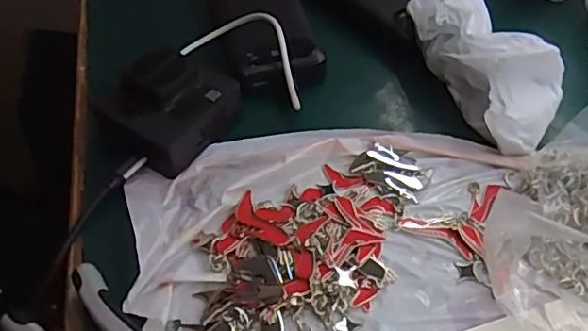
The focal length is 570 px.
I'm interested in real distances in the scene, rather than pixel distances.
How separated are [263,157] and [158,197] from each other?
7.4 centimetres

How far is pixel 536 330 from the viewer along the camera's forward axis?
0.312 m

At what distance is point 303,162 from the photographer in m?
0.385

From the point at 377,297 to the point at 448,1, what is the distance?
21.9cm

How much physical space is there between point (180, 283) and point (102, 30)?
771 millimetres

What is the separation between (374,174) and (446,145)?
2.34 inches

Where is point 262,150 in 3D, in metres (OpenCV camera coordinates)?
(-0.022, -0.011, 0.407)

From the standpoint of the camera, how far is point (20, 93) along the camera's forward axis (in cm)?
88.6

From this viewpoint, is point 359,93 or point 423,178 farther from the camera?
point 359,93

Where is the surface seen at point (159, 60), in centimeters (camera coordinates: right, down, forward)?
(-9.3, -7.3, 40.0)

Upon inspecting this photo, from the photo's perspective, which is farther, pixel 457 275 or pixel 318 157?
pixel 318 157

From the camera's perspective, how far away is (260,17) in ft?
1.348

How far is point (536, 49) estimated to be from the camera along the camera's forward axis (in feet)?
1.151

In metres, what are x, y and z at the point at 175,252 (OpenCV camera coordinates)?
(-0.070, 0.051, 0.342)

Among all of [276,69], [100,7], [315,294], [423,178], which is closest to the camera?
[315,294]

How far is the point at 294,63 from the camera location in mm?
431

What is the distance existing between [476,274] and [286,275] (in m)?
0.112

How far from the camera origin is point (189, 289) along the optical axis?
33.7cm

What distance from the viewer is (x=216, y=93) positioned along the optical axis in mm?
399

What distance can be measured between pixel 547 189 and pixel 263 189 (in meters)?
0.182

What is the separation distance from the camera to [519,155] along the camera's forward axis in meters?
0.387

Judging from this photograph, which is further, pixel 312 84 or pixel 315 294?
pixel 312 84

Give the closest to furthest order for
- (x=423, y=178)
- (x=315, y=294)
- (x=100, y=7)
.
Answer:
(x=315, y=294) < (x=423, y=178) < (x=100, y=7)
